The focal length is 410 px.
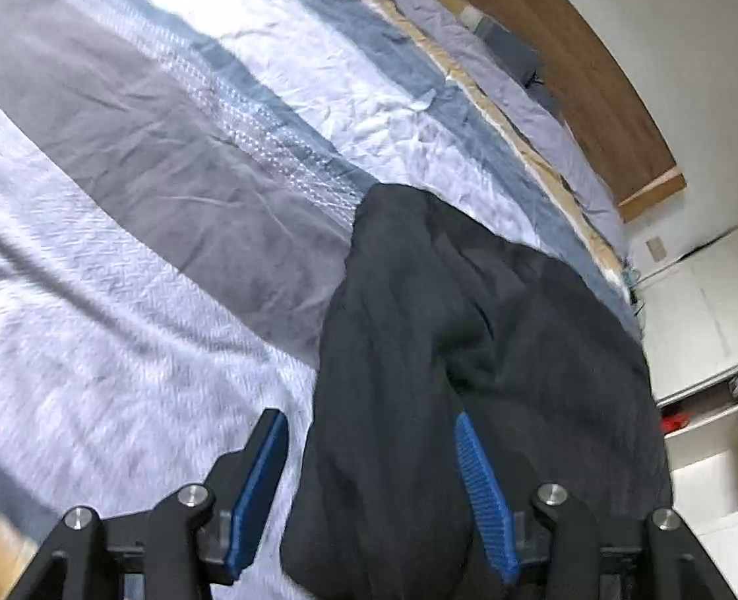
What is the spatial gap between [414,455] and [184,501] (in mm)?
119

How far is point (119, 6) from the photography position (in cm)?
29.9

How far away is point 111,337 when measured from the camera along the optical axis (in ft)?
0.666

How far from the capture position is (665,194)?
1.537m

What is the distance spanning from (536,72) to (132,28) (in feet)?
5.036

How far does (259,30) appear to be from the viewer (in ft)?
1.492

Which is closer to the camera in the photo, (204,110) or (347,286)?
(347,286)

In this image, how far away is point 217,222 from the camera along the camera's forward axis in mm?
292

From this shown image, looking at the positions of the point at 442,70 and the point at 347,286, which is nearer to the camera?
the point at 347,286

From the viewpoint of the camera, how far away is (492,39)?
123.1 cm

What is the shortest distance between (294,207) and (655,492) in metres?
0.412

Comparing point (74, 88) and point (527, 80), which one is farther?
point (527, 80)

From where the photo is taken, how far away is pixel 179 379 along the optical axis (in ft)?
0.731

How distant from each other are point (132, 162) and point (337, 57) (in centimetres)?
43.1

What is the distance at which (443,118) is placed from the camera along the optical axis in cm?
73.1

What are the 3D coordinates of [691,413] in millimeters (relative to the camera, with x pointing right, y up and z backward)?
(1570, -540, -1469)

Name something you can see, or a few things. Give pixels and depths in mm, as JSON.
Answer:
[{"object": "black jacket", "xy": [478, 368], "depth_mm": 213}, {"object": "bed", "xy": [102, 144], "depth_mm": 242}]

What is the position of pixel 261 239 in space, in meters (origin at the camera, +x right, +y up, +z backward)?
(-0.085, 0.048, -0.315)
